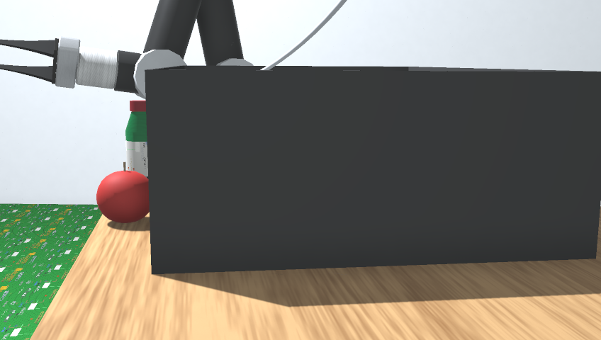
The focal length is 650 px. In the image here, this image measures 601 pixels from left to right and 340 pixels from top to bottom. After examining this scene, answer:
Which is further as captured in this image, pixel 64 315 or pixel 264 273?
pixel 264 273

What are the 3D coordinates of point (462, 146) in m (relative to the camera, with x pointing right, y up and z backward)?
(0.140, 0.020, -0.566)

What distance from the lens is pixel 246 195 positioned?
549 millimetres

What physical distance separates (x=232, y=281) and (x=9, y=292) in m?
2.417

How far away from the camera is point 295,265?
56.4 centimetres

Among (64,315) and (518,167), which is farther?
(518,167)

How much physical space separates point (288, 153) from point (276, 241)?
3.01 inches

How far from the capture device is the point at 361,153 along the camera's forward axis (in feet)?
1.822

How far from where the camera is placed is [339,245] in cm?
56.6

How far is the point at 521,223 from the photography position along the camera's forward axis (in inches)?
23.03

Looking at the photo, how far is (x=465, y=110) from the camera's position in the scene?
0.561 m

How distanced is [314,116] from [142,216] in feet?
0.880

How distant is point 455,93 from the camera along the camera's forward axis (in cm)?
55.7

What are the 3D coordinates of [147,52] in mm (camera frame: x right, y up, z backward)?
(-262, 200, -1115)

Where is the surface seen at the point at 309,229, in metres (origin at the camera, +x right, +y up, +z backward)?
(0.008, -0.051, -0.560)

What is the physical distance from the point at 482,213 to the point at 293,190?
170mm

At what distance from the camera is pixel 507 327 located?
443 millimetres

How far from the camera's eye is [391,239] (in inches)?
22.50

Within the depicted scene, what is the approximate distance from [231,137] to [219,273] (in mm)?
116

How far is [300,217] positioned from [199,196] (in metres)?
0.087
